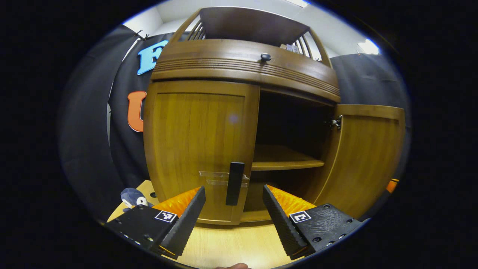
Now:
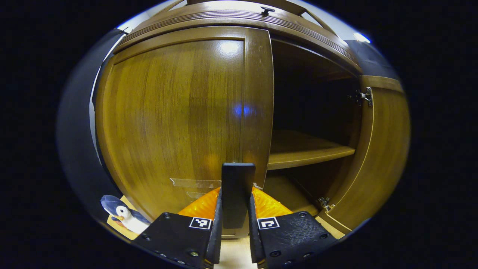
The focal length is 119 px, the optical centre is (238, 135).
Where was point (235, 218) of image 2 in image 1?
[232, 195]
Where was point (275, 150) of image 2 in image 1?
[259, 159]
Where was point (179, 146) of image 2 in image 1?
[207, 154]
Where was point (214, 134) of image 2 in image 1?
[226, 149]
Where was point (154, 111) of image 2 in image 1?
[194, 135]
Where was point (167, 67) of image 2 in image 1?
[202, 110]
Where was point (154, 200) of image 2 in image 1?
[178, 188]
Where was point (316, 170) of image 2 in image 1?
[298, 177]
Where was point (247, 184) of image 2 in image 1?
[240, 174]
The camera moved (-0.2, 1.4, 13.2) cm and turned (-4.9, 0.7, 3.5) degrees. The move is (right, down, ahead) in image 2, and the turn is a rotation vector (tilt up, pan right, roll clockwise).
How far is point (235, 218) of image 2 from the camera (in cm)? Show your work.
Same point in image 1: (232, 195)
Lens distortion: too large to triangulate
Depth by eye ≈ 11.9 cm
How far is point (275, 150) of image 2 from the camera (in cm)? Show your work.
Same point in image 1: (259, 159)
Lens distortion: small
Corrected for the turn = (259, 159) rotated by (4.9, -0.7, -3.5) degrees = (258, 147)
Parallax in x = 258 − 275 = -17 px
Pixels from centre = 258 − 238 = 20 px
Depth = (focal length × move right − pixels from centre × move ahead) / parallax = (119 × (-0.2) − 20 × 13.2) / (-17) = (-23.8 − 264) / (-17) = -287.8 / (-17) = 16.9 cm
